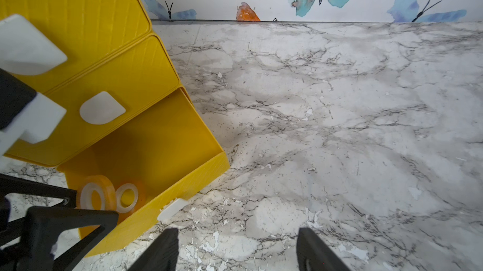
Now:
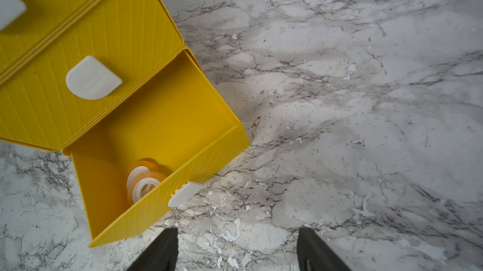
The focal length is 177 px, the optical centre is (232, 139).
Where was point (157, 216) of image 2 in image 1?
[142, 230]
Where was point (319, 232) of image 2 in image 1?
[282, 241]
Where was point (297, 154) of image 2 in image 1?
[267, 177]
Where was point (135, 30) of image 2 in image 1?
[143, 73]
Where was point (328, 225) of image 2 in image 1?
[289, 235]
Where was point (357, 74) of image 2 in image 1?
[313, 117]
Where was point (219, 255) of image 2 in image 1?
[199, 265]
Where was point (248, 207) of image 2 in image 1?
[225, 221]
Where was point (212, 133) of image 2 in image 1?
[197, 156]
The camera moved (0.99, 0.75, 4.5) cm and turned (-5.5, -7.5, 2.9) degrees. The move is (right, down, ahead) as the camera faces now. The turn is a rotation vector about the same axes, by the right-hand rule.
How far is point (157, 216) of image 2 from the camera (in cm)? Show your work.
In image 1: (142, 230)
Lens distortion: small, but non-square pixels can throw off triangulation
Estimated depth ≈ 21.7 cm
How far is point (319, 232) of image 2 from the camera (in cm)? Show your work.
In image 1: (282, 241)
Lens distortion: small, but non-square pixels can throw off triangulation
Estimated depth ≈ 17.9 cm
